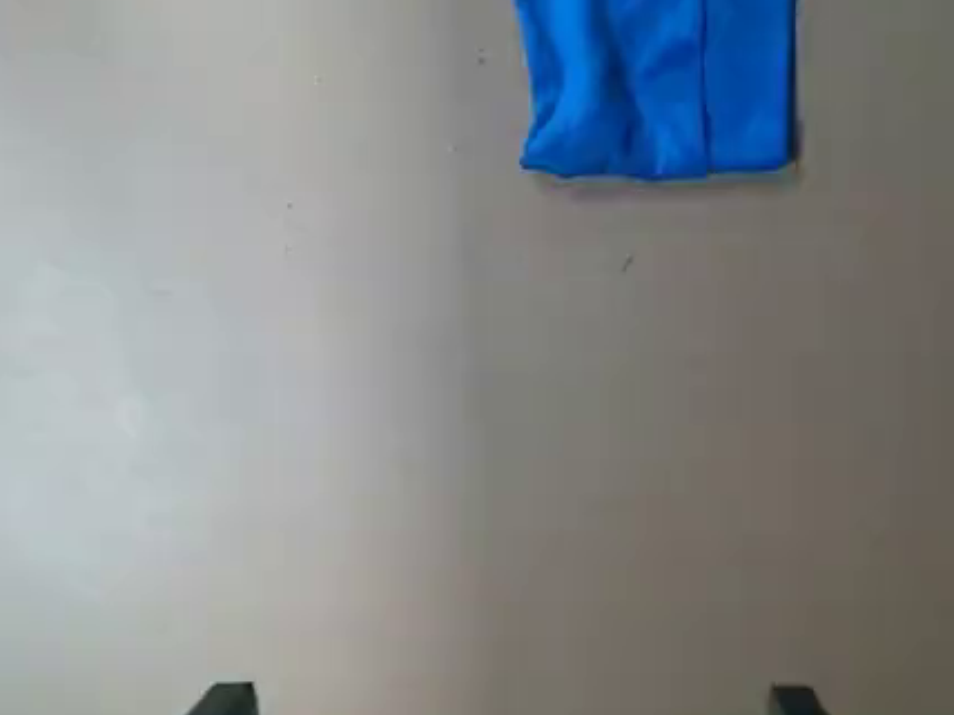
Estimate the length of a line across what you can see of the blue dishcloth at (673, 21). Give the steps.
True size ≈ 17.1 cm
Edge pixels: (519, 34), (797, 12)
Apparent size = sqrt((797 - 519)^2 + (34 - 12)^2) = 279 px
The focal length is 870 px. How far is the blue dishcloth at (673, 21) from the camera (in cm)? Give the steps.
Distance from the camera = focal length * true size / apparent size = 870 * 17.1 / 279 = 53.3 cm
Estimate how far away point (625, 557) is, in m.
0.62
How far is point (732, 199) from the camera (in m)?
0.56
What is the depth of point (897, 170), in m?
0.55
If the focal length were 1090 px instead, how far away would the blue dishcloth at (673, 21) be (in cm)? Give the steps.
Distance from the camera = focal length * true size / apparent size = 1090 * 17.1 / 279 = 66.8 cm
